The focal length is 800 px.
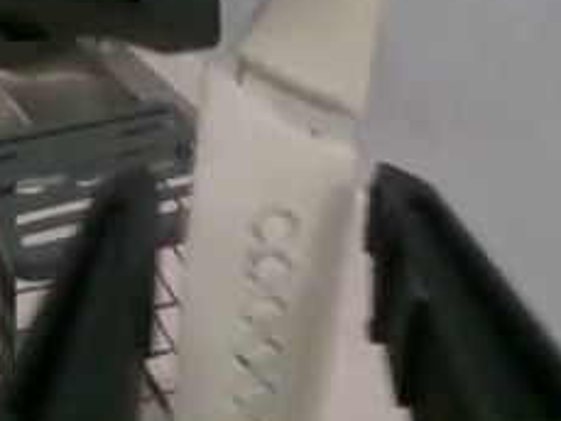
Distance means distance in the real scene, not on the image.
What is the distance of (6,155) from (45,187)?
3.5cm

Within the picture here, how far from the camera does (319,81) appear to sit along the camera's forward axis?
0.359ft

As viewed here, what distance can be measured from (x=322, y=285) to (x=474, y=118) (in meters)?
0.745

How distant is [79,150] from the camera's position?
0.382 meters

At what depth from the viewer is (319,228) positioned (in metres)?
0.111

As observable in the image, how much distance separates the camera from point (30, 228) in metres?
0.337

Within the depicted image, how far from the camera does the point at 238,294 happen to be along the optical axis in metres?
0.109

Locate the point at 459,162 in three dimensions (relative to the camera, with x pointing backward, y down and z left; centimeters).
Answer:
(-85.0, -4.9, -18.3)

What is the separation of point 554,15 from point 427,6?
15.5 cm

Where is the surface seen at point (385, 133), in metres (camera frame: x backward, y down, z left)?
(-0.924, -0.087, -0.117)

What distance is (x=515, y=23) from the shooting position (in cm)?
77.1

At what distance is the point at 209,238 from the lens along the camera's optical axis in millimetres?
111

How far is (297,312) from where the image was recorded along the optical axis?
110mm

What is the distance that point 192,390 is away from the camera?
0.111 m

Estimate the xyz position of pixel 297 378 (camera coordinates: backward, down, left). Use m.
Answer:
(-0.112, 0.024, -0.002)
